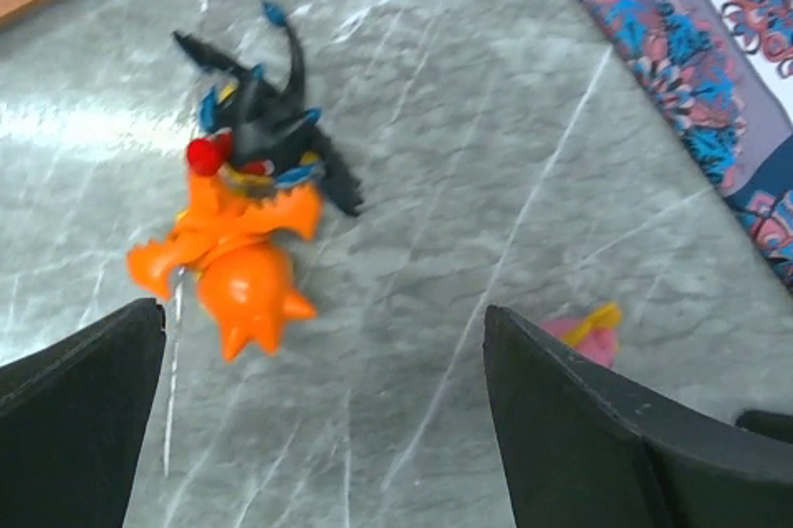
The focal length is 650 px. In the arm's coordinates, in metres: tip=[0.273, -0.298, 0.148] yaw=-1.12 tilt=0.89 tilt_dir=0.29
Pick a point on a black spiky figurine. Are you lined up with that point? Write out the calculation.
Black spiky figurine: at (264, 129)
Spot straight below the gripper: (284, 284)
Error right in the picture ≈ -0.010 m
Error up in the picture ≈ 0.055 m
Picture right, in the arm's axes = (cos(yaw), sin(yaw)) = (cos(-1.12), sin(-1.12)) = (0.436, -0.900)
Picture up, in the arm's axes = (-sin(yaw), cos(yaw)) = (0.900, 0.436)
Move = error right × picture right + error up × picture up = -0.010 × (0.436, -0.900) + 0.055 × (0.900, 0.436) = (0.045, 0.033) m
Target = tip + move = (0.273, -0.298) + (0.045, 0.033) = (0.318, -0.265) m
Distance to move = √(0.045² + 0.033²) = 0.056 m
Lined up (within 0.02 m)? 0.056 ≥ 0.02, so no
